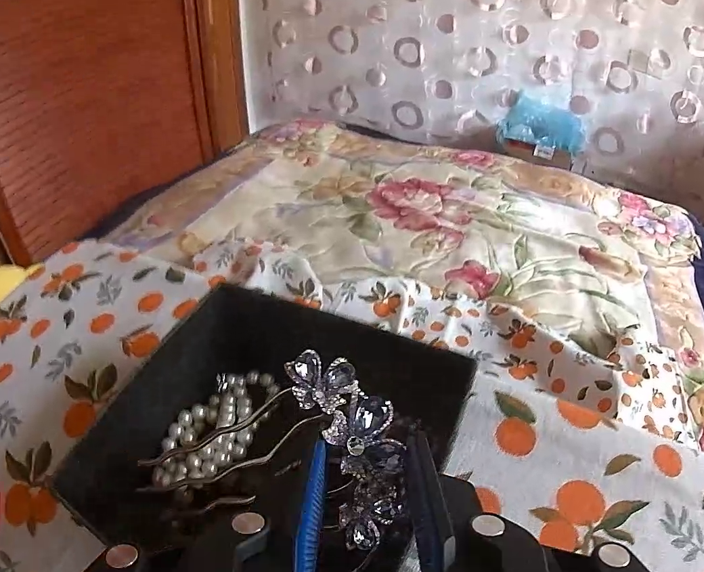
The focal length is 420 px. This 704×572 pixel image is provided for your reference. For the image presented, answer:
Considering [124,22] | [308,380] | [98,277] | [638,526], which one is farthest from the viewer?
[124,22]

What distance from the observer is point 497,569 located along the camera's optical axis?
2.30 inches

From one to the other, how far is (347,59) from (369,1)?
12.66 inches

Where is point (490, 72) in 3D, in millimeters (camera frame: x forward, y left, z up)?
(1612, -596, 971)

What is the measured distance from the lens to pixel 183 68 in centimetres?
102.1

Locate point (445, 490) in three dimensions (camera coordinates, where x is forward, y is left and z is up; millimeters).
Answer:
(85, -21, -46)

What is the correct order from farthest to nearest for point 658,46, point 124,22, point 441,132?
point 441,132
point 658,46
point 124,22

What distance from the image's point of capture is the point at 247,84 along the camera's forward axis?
204.5cm

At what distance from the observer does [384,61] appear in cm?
175.1

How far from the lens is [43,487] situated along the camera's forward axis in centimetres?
16.3

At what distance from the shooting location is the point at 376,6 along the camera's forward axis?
5.227 ft

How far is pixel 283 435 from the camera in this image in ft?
0.618

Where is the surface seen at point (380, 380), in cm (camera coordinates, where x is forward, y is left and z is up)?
(17.8, -1.2, -4.1)

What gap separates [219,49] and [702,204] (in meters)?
2.415

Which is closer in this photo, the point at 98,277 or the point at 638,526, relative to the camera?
the point at 638,526

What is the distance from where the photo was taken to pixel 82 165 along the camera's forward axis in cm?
81.4

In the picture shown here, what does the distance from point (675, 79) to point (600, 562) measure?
198.8 cm

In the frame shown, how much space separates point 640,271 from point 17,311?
106.7 cm

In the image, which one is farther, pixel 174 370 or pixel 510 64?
pixel 510 64

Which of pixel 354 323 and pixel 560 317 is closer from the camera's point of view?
pixel 354 323

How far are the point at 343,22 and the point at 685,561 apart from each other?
2.105 m

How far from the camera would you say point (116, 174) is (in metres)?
0.922

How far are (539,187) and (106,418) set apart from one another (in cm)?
114.6
